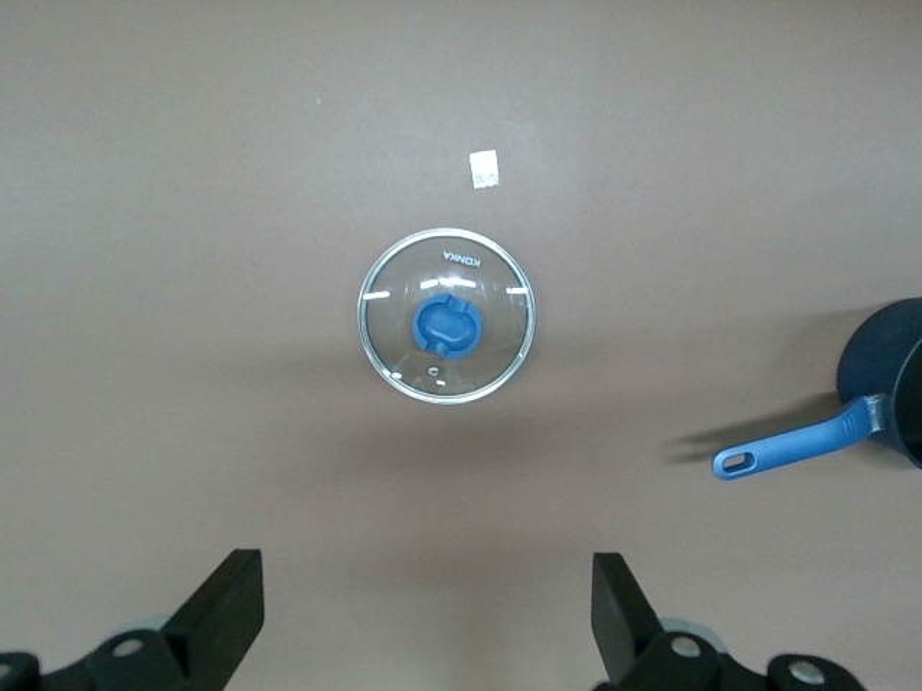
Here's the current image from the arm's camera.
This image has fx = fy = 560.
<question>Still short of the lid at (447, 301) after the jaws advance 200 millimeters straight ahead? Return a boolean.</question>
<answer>True</answer>
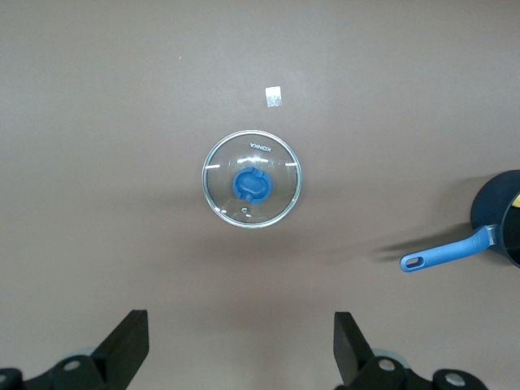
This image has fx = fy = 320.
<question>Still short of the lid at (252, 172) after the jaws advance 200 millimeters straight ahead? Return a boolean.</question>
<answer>True</answer>
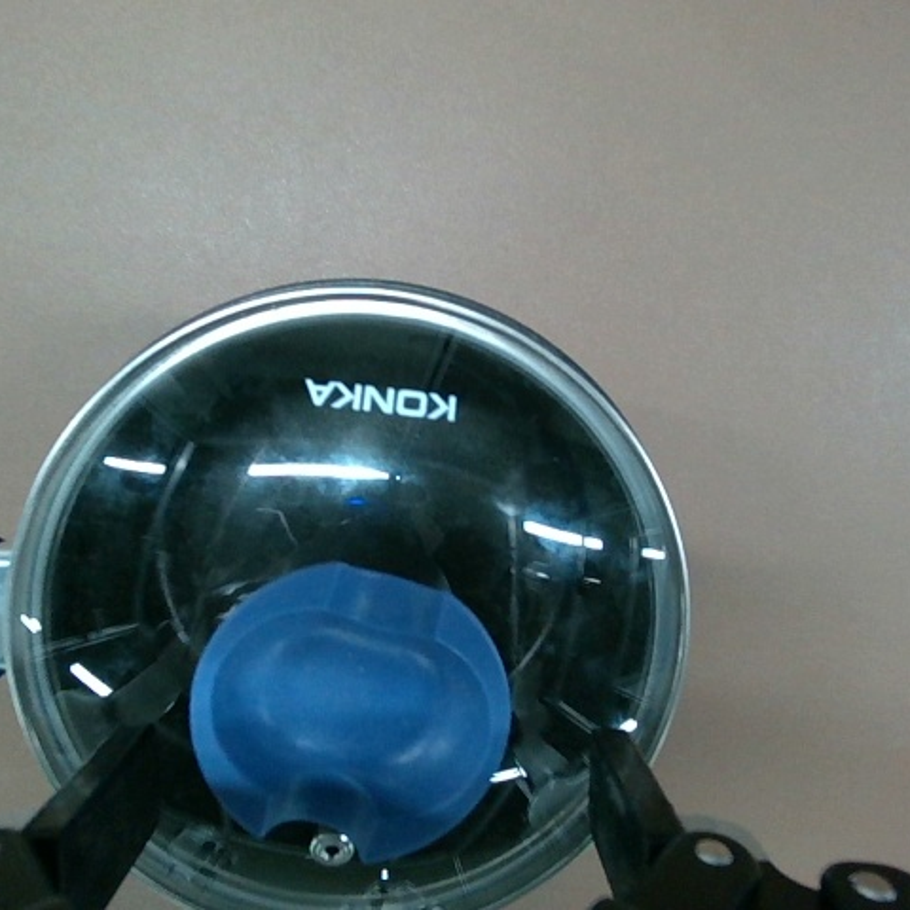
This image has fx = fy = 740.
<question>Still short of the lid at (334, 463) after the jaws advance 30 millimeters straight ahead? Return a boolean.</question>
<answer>False</answer>
